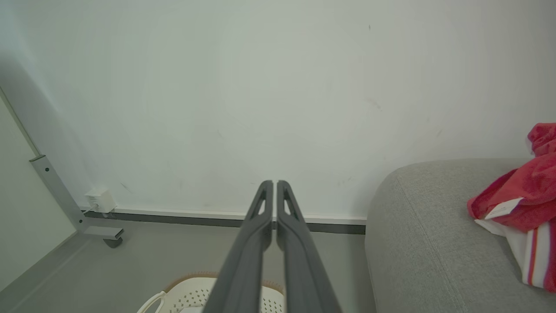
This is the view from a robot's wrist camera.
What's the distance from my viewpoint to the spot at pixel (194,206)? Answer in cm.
approx. 84.0cm
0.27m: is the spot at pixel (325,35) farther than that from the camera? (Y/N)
Y
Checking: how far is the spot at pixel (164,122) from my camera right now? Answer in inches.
approx. 26.5in
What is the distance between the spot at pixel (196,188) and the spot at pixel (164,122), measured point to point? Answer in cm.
approx. 25.1cm
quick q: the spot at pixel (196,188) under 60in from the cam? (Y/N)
Y
